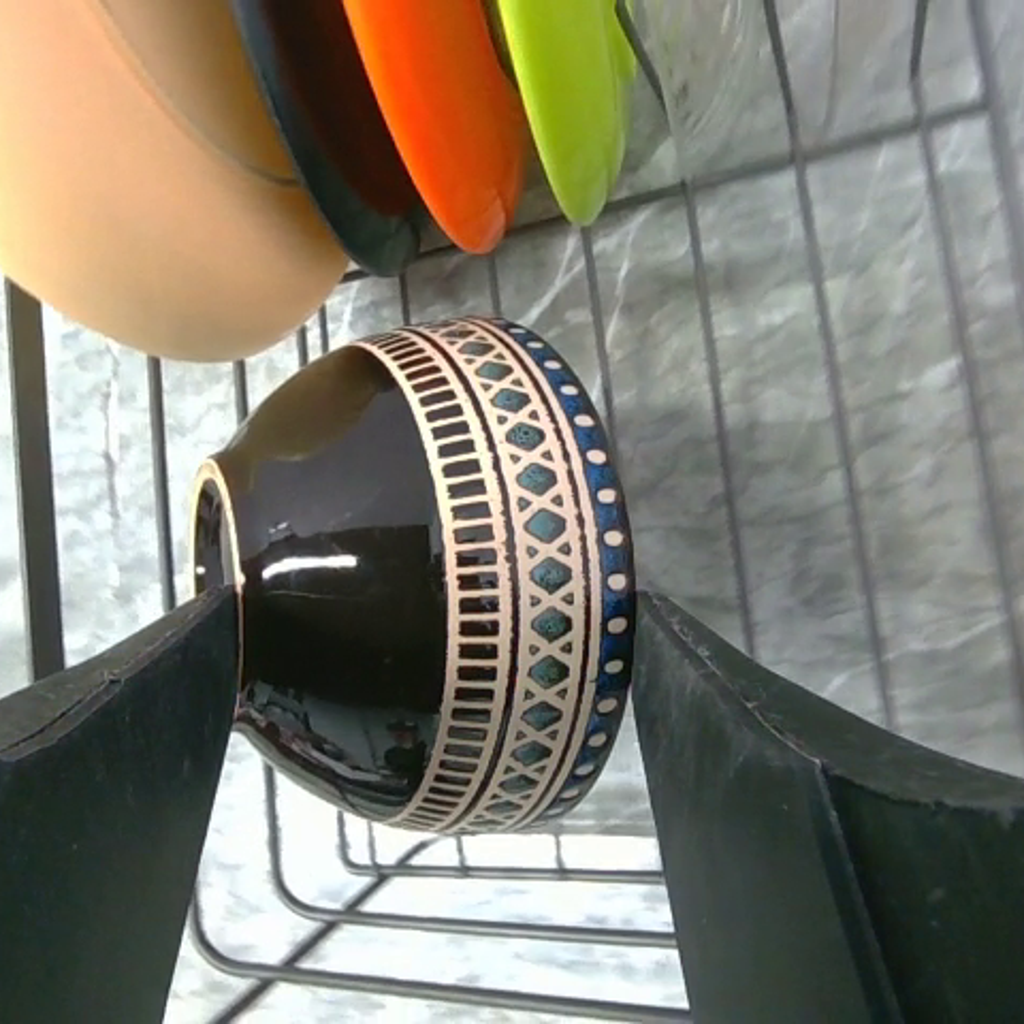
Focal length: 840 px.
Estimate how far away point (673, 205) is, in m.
0.262
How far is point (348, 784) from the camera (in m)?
0.144
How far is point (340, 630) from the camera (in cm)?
13.6
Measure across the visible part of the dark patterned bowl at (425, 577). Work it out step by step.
True size ≈ 9.4 cm
Edges: (378, 336), (454, 835)
Apparent size = √((454 - 378)² + (835 - 336)²) = 505 px
